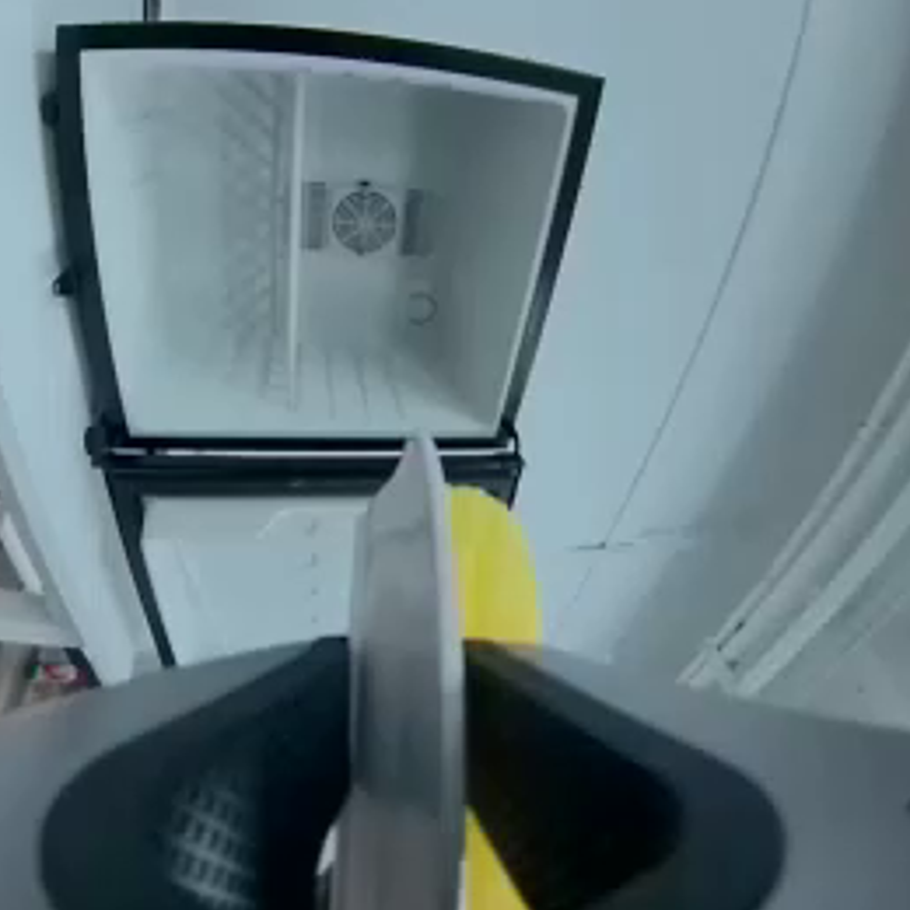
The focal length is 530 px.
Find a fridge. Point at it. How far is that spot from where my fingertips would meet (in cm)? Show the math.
Where the fingertips would meet: pixel (456, 626), depth ~ 11.0 cm
Fridge: pixel (320, 232), depth ~ 65.7 cm
Ahead = object depth - fingertip depth = 65.7 - 11.0 = 54.7 cm
Right of the fingertips ~ -13.7 cm
Down from the fingertips ~ -24.9 cm
Total distance = sqrt(ahead**2 + right**2 + down**2) = sqrt(54.7**2 + (-13.7)**2 + (-24.9)**2) = 61.6 cm
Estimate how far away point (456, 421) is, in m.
0.62
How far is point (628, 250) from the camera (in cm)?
126.6
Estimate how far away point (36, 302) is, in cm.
39.2
